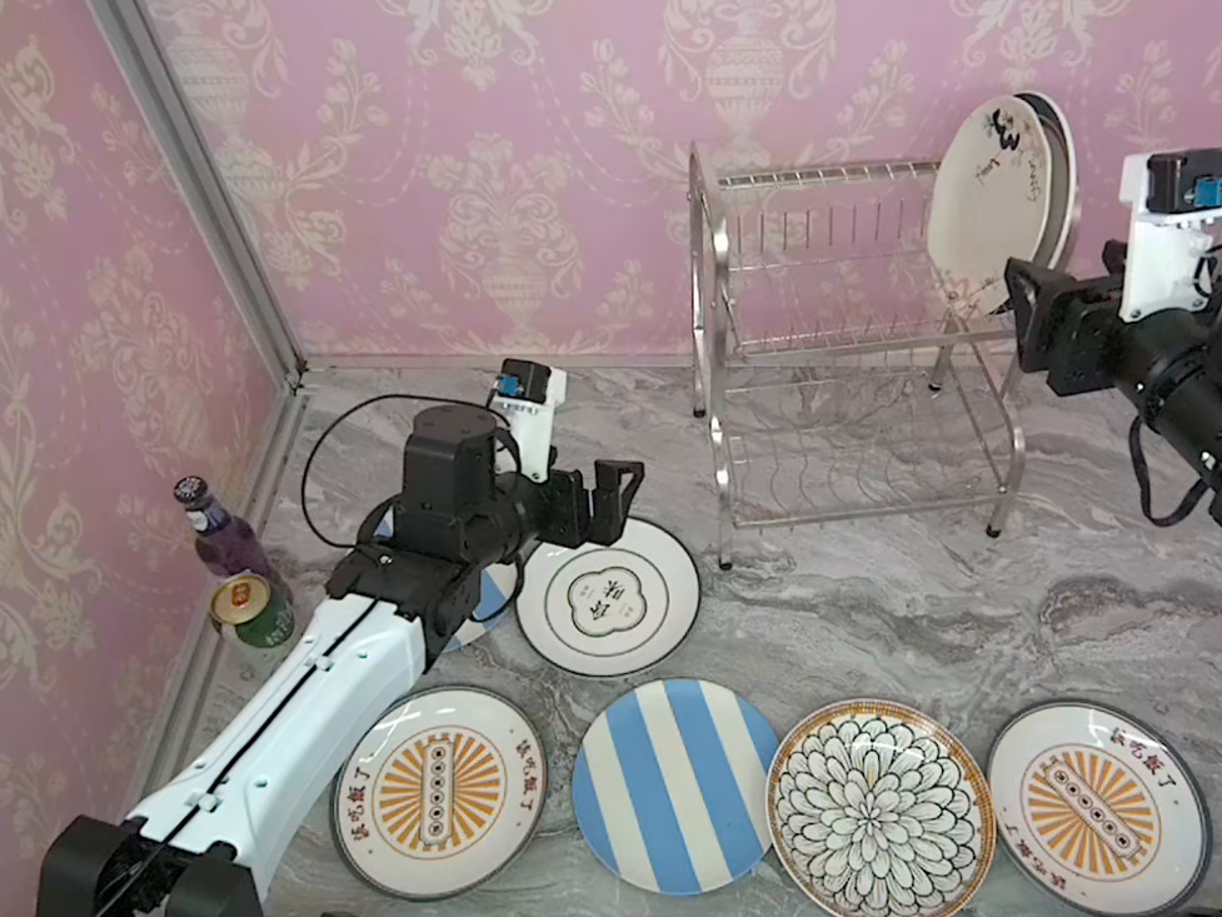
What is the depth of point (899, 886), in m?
0.815
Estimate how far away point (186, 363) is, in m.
1.043
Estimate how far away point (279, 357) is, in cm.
123.9
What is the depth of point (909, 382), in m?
1.222
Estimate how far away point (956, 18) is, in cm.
91.4
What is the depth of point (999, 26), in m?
0.923
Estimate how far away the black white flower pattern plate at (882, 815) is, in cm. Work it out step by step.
Physical size ≈ 20.5 cm
Endpoints: (767, 815), (996, 815)
Size in pixels = 996 - 767 = 229 px
Focal length ≈ 930 px
Distance from the camera = focal length · physical size / size in pixels = 930 · 20.5 / 229 = 83.3 cm
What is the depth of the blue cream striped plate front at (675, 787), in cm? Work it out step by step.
Physical size ≈ 19.7 cm
Endpoints: (675, 679), (675, 895)
Size in pixels = 895 - 679 = 216 px
Distance from the camera = focal length · physical size / size in pixels = 930 · 19.7 / 216 = 84.8 cm
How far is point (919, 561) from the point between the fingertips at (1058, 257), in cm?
48.5
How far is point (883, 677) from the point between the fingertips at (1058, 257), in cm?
48.8
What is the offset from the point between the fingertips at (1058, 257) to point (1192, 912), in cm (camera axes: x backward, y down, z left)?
-5.9, 47.2, -12.3
